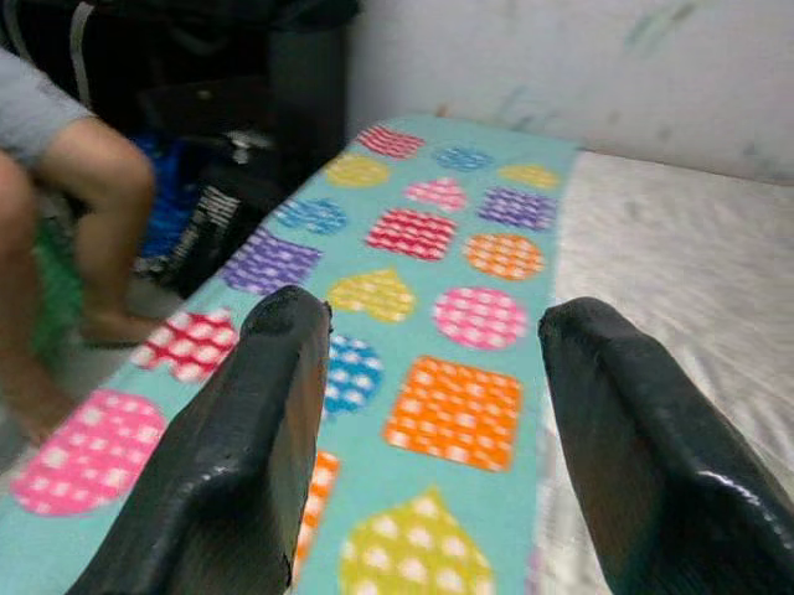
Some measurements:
1. Find the true width of the yellow heart at (379, 294). Roughly is fine. Reply in plain English.
I'd say 116 mm.
2. I'd like the distance from the camera to the yellow heart at (379, 294). Roughly is fine. Reply in plain English.
That's 721 mm.
